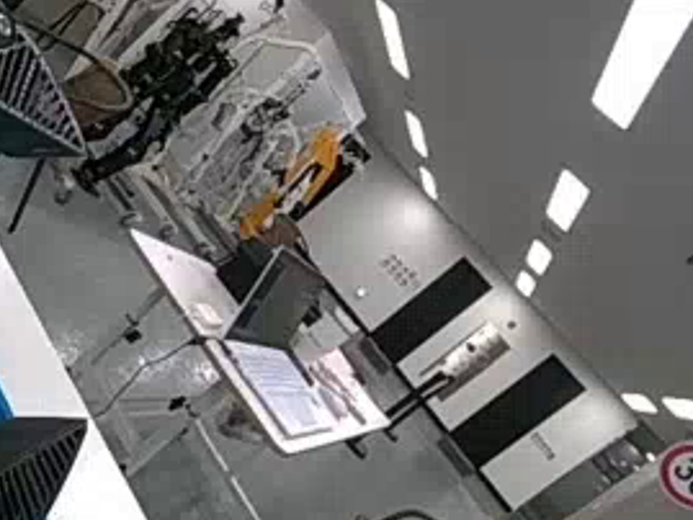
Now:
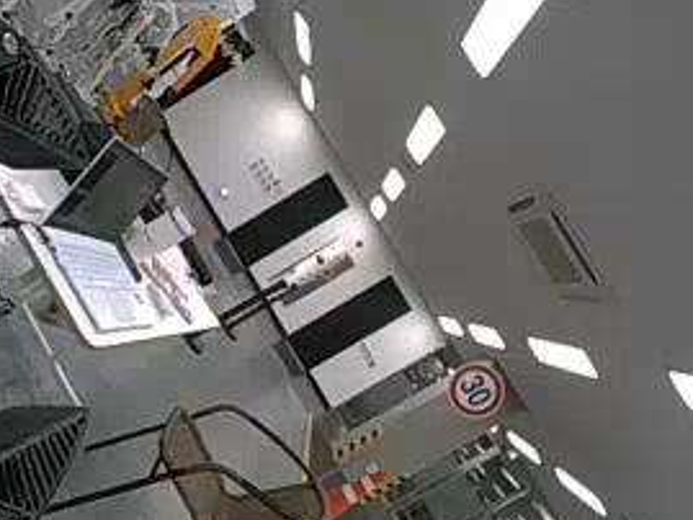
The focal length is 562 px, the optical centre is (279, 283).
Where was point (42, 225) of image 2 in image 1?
[223, 339]
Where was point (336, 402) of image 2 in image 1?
[516, 503]
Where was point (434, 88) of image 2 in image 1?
[567, 150]
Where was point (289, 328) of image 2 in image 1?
[450, 424]
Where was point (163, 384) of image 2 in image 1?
[333, 494]
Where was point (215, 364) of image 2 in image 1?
[381, 468]
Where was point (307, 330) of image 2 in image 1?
[470, 424]
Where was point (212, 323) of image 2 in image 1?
[382, 421]
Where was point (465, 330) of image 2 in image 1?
[658, 406]
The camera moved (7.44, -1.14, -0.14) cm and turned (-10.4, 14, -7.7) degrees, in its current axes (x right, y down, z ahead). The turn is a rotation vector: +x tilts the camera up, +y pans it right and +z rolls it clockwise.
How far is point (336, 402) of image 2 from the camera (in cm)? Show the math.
In image 1: (516, 503)
Lens distortion: small
Without the rotation = (516, 503) rotated by (10.4, -14, 7.7) degrees = (338, 400)
Parallax in x = 338 − 336 = 2 px, too small to triangulate
Depth ≈ 965.6 cm
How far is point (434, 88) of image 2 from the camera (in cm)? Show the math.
In image 1: (567, 150)
Lens distortion: small
Without the rotation = (567, 150) rotated by (10.4, -14, 7.7) degrees = (441, 85)
Parallax in x = 441 − 434 = 7 px, too small to triangulate
Depth ≈ 448.7 cm
